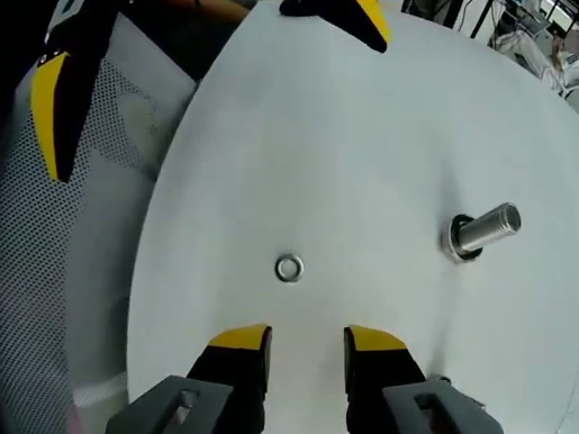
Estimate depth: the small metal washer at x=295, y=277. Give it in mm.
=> 154 mm
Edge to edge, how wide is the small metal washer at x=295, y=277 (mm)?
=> 19 mm
